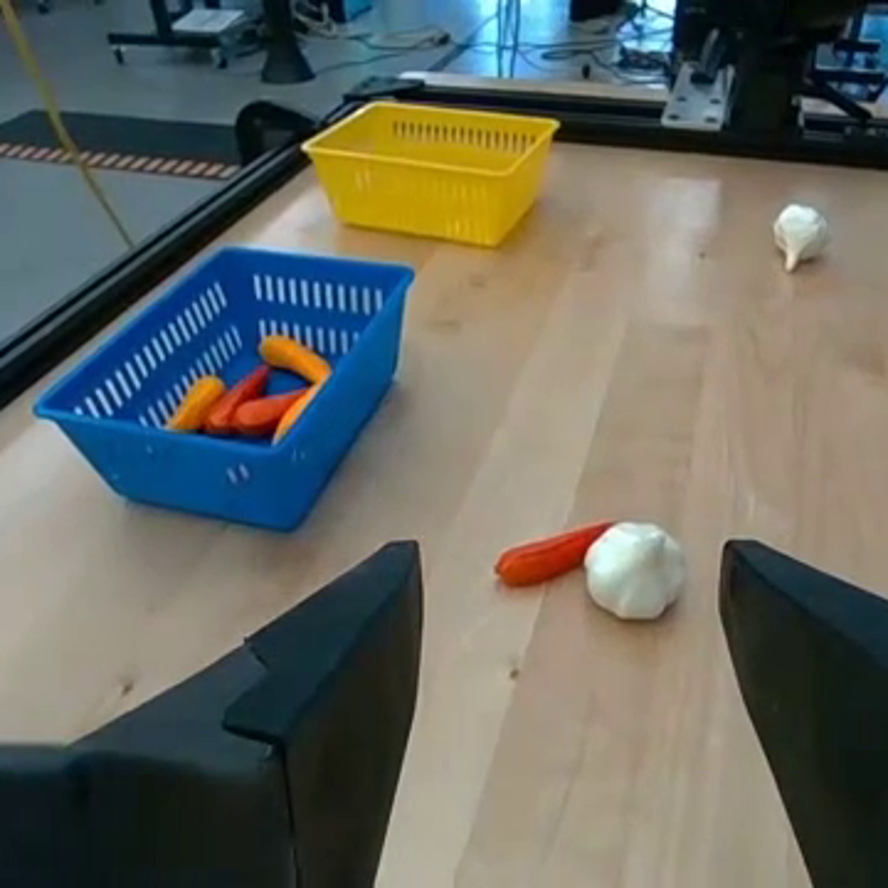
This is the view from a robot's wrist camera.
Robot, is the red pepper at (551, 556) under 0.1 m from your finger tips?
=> no
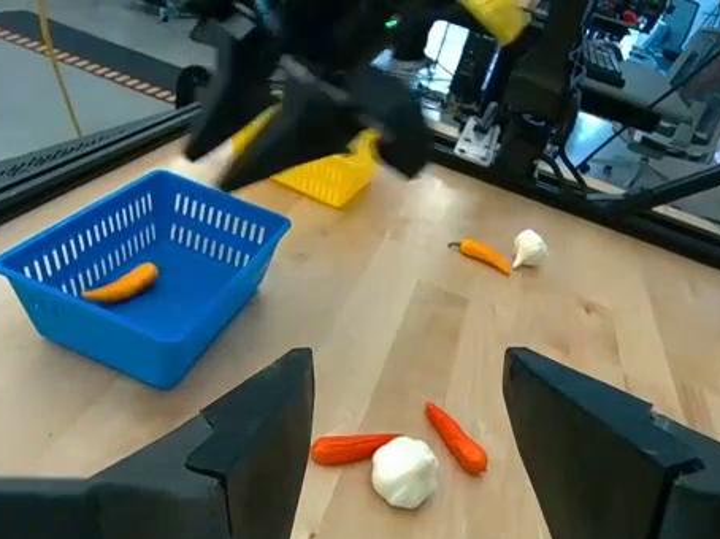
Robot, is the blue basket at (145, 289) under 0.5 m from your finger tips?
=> yes
